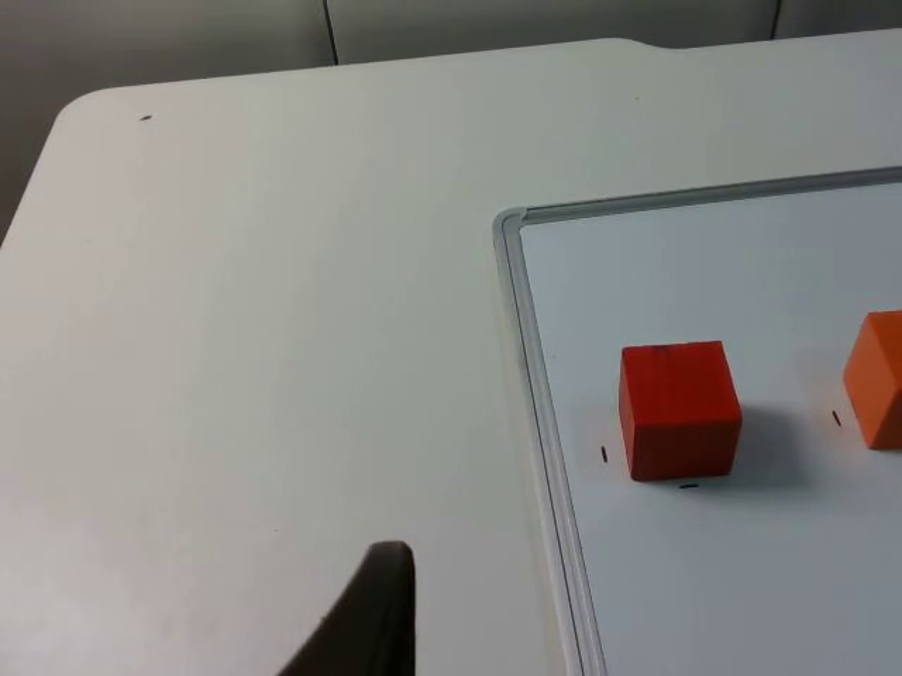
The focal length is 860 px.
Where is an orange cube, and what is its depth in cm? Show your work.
Position in the image: (877, 379)
Edges: (872, 311), (872, 448)
Apparent span = 448 − 311 = 137 px
True span ≈ 7.0 cm
Depth = focal length × true span ÷ apparent span = 860 × 7.0 ÷ 137 = 43.9 cm
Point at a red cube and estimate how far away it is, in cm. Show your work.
Position in the image: (680, 407)
Edges: (676, 344), (684, 478)
Apparent span = √((684 − 676)² + (478 − 344)²) = 134 px
True span ≈ 6.9 cm
Depth = focal length × true span ÷ apparent span = 860 × 6.9 ÷ 134 = 44.3 cm
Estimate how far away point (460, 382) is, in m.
0.508
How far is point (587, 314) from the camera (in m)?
0.530
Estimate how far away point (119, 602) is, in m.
0.432
